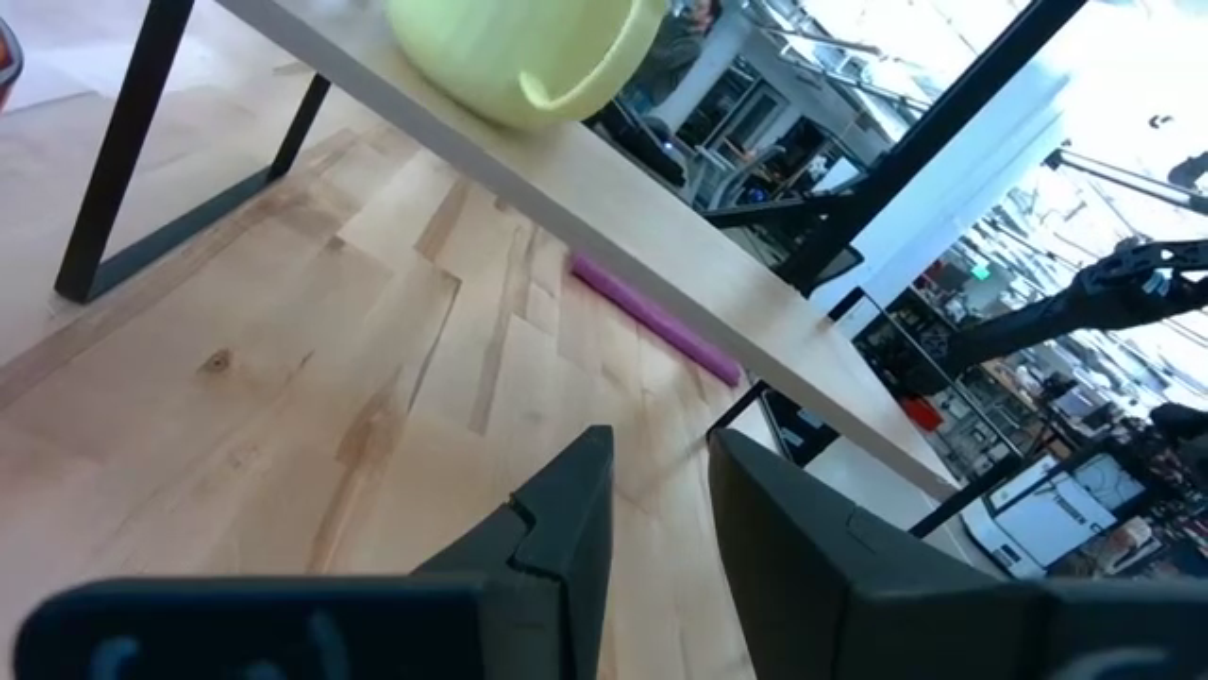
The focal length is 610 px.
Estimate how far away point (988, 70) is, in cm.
63.4
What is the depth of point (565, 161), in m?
0.32
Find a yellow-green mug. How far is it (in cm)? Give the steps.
Pixel: (531, 59)
Edge pixels: (414, 64), (638, 64)
Span in the image = 638 - 414 = 224 px
Real span ≈ 9.5 cm
Depth = focal length * real span / span in the image = 610 * 9.5 / 224 = 25.9 cm
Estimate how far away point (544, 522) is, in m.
0.07
